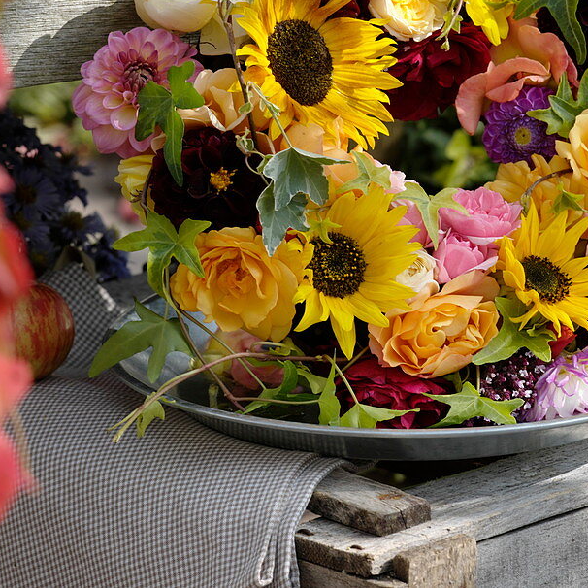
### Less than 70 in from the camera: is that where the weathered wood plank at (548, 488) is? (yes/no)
Yes.

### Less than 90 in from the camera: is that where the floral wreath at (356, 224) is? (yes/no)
Yes.

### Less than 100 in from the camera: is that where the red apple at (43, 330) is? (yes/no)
Yes.

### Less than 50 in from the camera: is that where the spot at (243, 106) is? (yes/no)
Yes.

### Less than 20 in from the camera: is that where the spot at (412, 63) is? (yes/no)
No.

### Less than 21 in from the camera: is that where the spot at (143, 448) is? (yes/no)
No.

